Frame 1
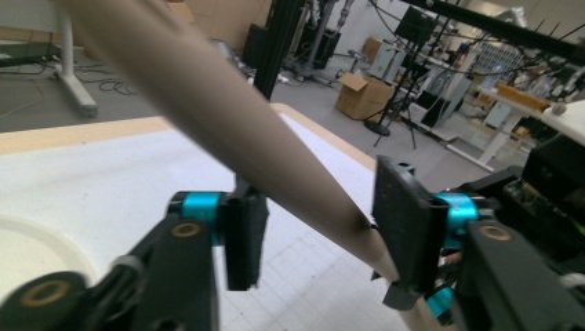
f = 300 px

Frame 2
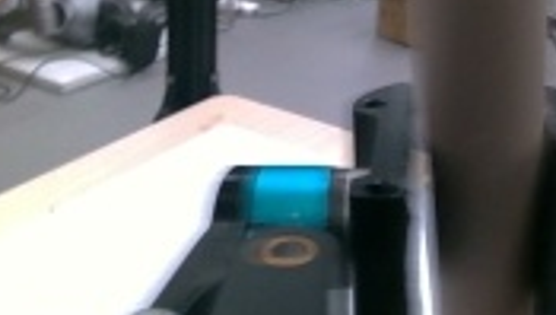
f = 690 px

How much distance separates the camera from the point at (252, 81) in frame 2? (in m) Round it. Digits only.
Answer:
2.6
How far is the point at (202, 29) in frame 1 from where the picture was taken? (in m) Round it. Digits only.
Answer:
2.9
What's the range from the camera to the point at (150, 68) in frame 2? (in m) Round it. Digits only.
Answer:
2.6
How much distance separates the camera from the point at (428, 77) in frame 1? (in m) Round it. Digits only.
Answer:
3.7
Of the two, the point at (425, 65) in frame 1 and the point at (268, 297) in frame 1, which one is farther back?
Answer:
point at (425, 65) in frame 1
